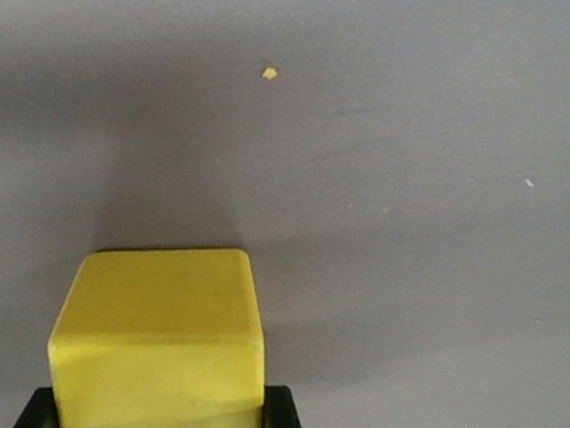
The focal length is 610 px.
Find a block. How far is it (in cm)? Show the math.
Location: (158, 377)
Endpoints: (52, 379), (264, 375)
Apparent span = √((264 − 52)² + (379 − 375)²) = 212 px
Actual span ≈ 4.9 cm
Depth = focal length × actual span ÷ apparent span = 610 × 4.9 ÷ 212 = 14.1 cm
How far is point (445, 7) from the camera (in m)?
0.159
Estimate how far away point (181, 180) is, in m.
0.174
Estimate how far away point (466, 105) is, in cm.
16.7
